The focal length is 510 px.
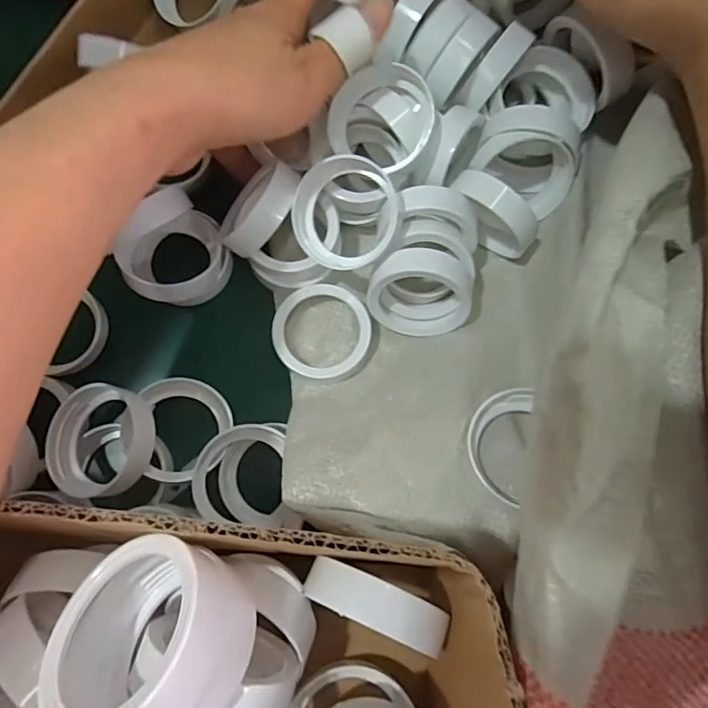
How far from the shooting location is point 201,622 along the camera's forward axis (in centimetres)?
13.4

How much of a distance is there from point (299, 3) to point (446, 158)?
0.099 m

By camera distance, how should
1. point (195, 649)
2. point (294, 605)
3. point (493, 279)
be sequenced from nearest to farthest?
point (195, 649) → point (294, 605) → point (493, 279)

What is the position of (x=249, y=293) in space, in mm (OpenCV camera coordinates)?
(-62, -36, 301)

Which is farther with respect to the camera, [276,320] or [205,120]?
[276,320]

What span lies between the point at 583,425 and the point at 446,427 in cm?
8.2

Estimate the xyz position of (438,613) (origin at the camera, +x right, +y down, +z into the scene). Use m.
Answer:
(0.029, 0.088, 0.172)

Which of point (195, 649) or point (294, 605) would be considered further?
point (294, 605)

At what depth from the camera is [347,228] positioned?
11.41 inches

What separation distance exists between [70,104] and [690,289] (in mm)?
235

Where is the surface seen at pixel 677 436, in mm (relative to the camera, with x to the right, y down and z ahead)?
(124, 32, 194)

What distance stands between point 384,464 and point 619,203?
0.142m

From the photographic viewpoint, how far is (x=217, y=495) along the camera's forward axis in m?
0.260

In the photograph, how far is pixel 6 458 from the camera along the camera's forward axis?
149 mm

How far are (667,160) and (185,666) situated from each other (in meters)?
0.247

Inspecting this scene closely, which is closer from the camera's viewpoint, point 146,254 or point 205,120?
point 205,120

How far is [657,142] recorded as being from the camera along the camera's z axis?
0.214 metres

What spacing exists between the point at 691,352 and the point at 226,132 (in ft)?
0.668

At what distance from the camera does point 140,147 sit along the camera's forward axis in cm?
16.9

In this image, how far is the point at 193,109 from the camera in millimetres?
186

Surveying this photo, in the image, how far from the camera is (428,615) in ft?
0.556

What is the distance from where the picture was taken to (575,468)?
15.5 cm

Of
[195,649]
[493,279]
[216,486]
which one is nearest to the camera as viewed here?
[195,649]
